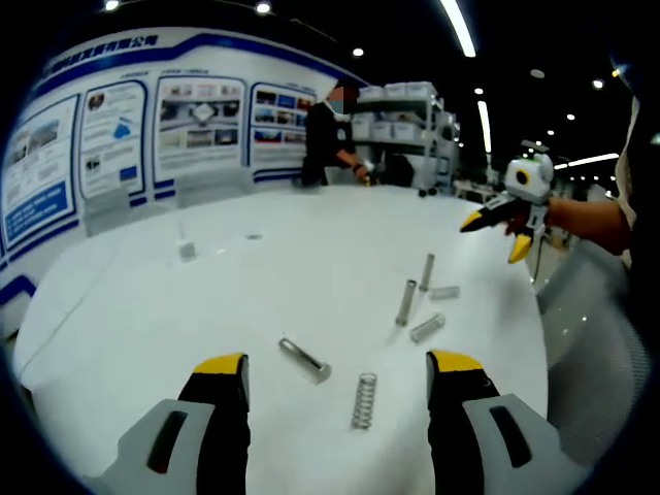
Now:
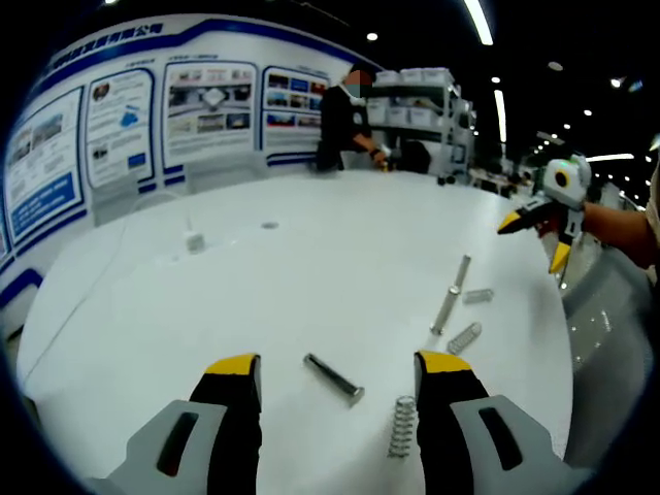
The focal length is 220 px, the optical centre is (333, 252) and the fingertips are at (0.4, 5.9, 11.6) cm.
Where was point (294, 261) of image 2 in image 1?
[276, 266]
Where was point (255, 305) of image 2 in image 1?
[240, 304]
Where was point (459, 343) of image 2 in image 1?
[421, 332]
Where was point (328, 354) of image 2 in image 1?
[302, 340]
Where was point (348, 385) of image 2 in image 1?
[316, 362]
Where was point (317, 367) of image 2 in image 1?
[290, 348]
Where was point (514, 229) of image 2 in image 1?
[477, 227]
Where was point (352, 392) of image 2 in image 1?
[319, 368]
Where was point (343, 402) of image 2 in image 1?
[312, 377]
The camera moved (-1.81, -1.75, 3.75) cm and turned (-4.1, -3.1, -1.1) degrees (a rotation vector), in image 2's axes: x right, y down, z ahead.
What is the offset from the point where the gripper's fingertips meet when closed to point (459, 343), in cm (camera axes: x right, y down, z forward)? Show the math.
In image 1: (421, 332)
Lens distortion: too large to triangulate
Depth by eye ≈ 18.3 cm
Right of the camera ≈ 12.9 cm
Down from the camera ≈ 9.3 cm
Offset = (right, down, depth) - fingertips = (12.9, 9.3, 18.3) - (0.4, 5.9, 11.6) = (12.5, 3.4, 6.7) cm
Would the fingertips close on that exact spot? no
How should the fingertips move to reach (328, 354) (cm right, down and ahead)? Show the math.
In image 1: (302, 340)
Lens distortion: small
With the camera's turn undone = (302, 340) rotated by (4.1, 3.1, 1.1) degrees = (313, 321)
Shift in y = 321 - 354 = -33 px
Pixels from centre = 321 - 252 = 69 px
Depth = (focal length * move down - pixels from centre * move ahead) / shift = (220 * (-1.75) - 69 * 3.75) / (-33) = (-385 - 258.75) / (-33) = -643.75 / (-33) = 19.5 cm
Right of the camera ≈ -0.5 cm
Down from the camera ≈ 9.8 cm
Offset = (right, down, depth) - fingertips = (-0.5, 9.8, 19.5) - (0.4, 5.9, 11.6) = (-0.9, 3.9, 7.9) cm
Would the fingertips close on that exact spot? no
